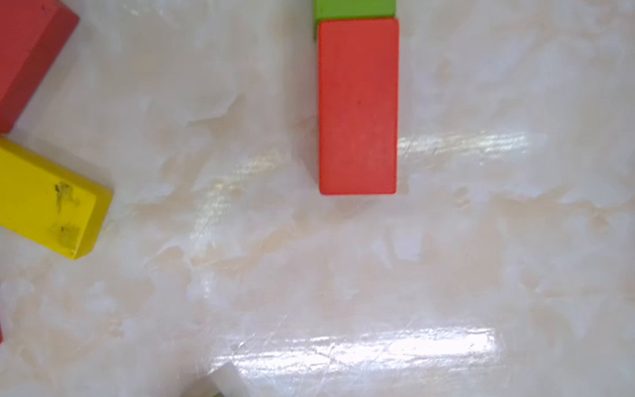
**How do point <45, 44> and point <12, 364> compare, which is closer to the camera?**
point <45, 44>

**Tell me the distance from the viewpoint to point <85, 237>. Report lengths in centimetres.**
16.5

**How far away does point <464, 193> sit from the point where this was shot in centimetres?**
17.9

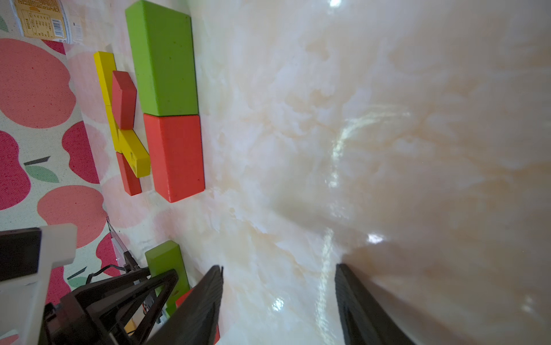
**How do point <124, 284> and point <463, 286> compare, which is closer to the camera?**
point <463, 286>

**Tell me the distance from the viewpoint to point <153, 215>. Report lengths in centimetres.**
28.2

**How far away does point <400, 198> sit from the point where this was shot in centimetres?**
7.6

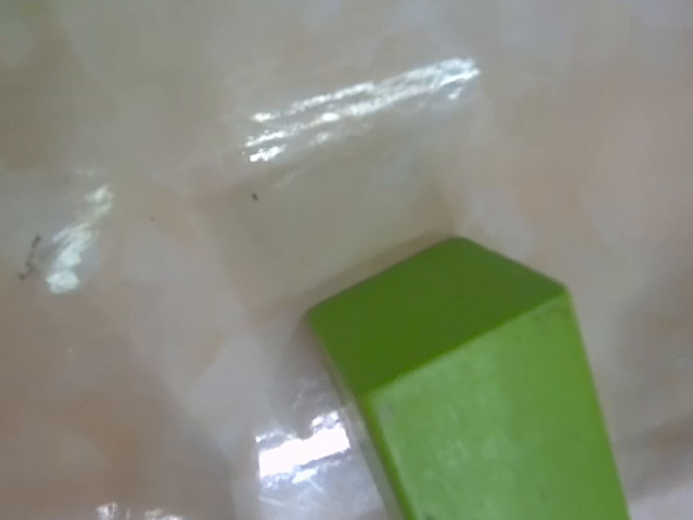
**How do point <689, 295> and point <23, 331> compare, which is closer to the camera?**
point <23, 331>

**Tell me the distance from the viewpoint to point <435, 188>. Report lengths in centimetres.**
9.7

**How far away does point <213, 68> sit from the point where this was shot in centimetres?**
8.2

